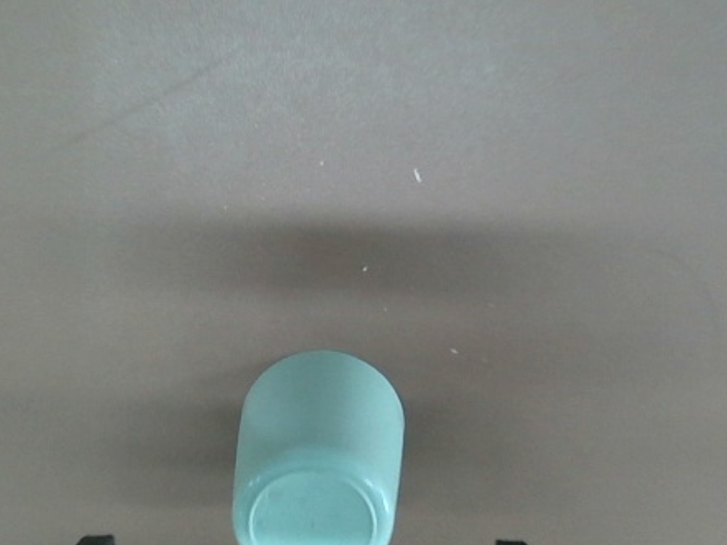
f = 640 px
Estimate how far the point at x=326, y=146 lies from the point at x=207, y=123 in the physical scene. Roughly is fine. 5 centimetres
From the viewpoint of this shot, is the point at x=663, y=199 under 13 centimetres away? Yes or no? no
how far away is the point at x=207, y=123 from the camera in this shot
Roughly is fine. 27 centimetres
